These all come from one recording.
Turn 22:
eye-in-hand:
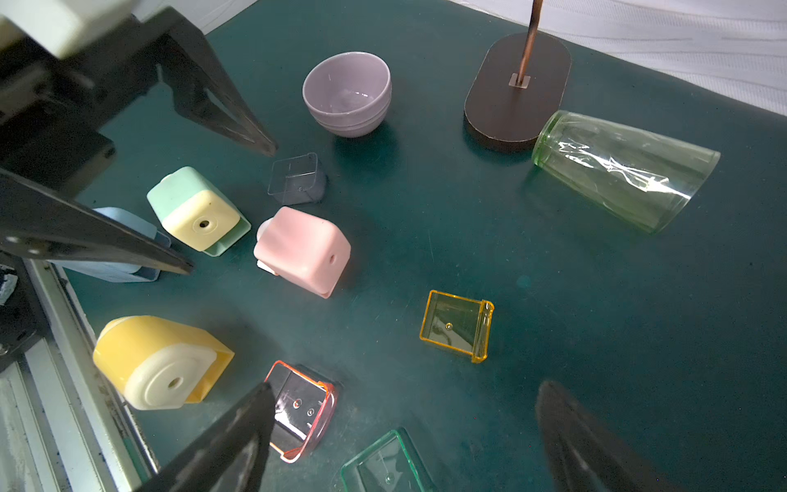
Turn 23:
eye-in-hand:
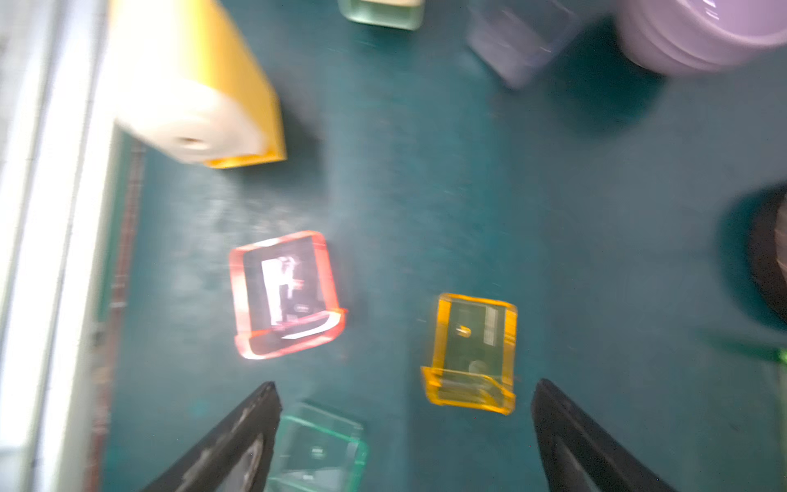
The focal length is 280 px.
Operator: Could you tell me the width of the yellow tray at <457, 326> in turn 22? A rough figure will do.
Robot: approximately 6 centimeters
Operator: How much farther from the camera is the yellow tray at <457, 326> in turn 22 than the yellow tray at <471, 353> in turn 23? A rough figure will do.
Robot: 8 centimeters
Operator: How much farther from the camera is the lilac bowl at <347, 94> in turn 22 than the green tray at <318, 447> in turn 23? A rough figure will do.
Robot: 22 centimeters
